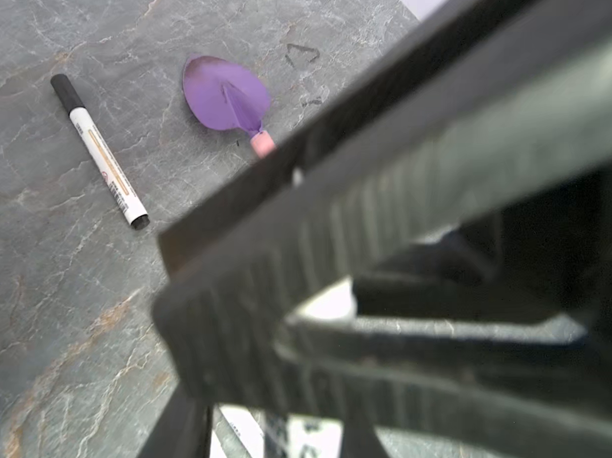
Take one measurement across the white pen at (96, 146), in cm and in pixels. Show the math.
True span ≈ 13.9 cm
Opposite edges: (54, 75), (143, 227)
Span in the image = √((143 - 54)² + (227 - 75)²) = 176 px
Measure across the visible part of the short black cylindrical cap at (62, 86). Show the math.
True span ≈ 3.2 cm
Opposite edges: (56, 74), (75, 108)
Span in the image = √((75 - 56)² + (108 - 74)²) = 39 px
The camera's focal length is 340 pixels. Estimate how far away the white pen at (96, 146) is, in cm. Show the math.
Depth = focal length × true span / span in the image = 340 × 13.9 / 176 = 26.9 cm
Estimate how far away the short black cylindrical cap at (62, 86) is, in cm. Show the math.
Depth = focal length × true span / span in the image = 340 × 3.2 / 39 = 27.9 cm
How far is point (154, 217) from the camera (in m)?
0.258
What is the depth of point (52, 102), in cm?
27.3
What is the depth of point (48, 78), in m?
0.279
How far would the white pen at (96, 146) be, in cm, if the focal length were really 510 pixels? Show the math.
Depth = focal length × true span / span in the image = 510 × 13.9 / 176 = 40.3 cm
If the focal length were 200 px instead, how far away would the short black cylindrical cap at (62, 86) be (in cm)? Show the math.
Depth = focal length × true span / span in the image = 200 × 3.2 / 39 = 16.4 cm
